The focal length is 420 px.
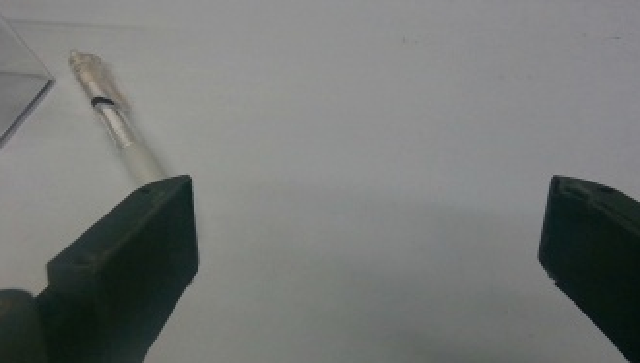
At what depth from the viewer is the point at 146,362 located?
14.3 cm

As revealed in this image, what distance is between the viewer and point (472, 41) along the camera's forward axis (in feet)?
0.699

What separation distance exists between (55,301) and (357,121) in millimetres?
148

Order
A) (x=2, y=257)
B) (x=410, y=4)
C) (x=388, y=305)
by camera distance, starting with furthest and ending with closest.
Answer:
(x=410, y=4), (x=2, y=257), (x=388, y=305)

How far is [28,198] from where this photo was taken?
191 mm

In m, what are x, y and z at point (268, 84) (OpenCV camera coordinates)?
(-0.026, -0.049, 0.214)

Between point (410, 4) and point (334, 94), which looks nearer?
point (334, 94)

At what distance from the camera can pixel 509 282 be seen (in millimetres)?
142

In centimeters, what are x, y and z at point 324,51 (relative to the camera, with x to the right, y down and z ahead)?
(0.3, -6.9, 22.3)

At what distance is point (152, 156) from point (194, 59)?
6.8 centimetres

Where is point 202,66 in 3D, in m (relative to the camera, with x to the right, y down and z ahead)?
(-0.064, -0.062, 0.228)

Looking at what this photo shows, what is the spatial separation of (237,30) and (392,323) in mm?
185

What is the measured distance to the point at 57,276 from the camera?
0.203 ft

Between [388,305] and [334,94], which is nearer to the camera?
[388,305]

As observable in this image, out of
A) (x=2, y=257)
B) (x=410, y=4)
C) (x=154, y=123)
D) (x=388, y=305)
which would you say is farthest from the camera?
(x=410, y=4)

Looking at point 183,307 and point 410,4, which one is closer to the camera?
point 183,307

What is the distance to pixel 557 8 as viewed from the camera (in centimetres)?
22.0

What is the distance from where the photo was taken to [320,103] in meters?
0.201

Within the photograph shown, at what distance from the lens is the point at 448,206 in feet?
0.531

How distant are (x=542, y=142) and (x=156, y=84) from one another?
0.625ft

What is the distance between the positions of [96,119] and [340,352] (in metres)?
0.168

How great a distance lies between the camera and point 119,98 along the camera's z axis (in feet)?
0.731

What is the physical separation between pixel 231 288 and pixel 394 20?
0.544ft
